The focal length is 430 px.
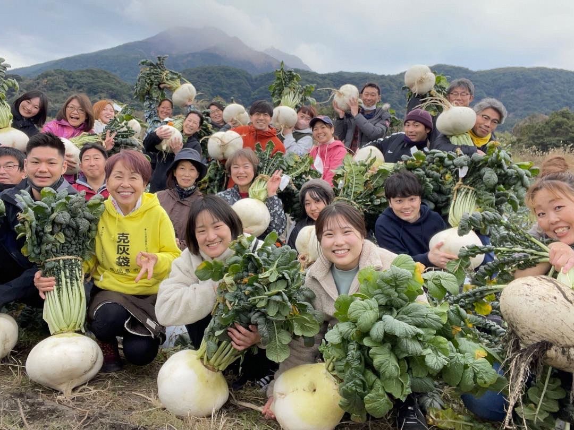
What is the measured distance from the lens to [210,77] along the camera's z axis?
169ft

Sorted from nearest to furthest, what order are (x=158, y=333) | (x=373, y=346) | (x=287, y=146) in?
(x=373, y=346)
(x=158, y=333)
(x=287, y=146)

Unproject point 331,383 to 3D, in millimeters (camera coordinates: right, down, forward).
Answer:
(264, 1011, 2617)

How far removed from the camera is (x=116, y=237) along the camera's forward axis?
3.41 metres

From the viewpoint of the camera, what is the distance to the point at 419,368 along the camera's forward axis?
87.7 inches

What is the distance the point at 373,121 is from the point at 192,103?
3281 mm

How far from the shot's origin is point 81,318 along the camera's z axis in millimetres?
3194

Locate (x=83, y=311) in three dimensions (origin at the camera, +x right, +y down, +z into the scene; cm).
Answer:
(-156, 74, 321)

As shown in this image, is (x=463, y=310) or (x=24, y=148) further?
(x=24, y=148)

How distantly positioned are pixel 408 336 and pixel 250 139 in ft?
14.7

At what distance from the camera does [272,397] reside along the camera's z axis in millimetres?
2840

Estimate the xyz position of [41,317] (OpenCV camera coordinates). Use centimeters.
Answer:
(-222, 93, 377)

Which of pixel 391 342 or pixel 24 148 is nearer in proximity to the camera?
pixel 391 342

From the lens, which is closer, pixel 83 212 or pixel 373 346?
pixel 373 346

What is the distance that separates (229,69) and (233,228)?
55909 millimetres

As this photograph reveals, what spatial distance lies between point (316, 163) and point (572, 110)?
8622cm

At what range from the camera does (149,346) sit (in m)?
3.31

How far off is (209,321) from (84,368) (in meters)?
0.92

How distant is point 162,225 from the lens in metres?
3.54

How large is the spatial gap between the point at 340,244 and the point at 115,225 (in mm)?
1858

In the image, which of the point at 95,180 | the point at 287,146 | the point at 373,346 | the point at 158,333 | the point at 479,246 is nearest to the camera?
the point at 373,346

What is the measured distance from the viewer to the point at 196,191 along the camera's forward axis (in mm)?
4896

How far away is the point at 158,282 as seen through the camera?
3.47m
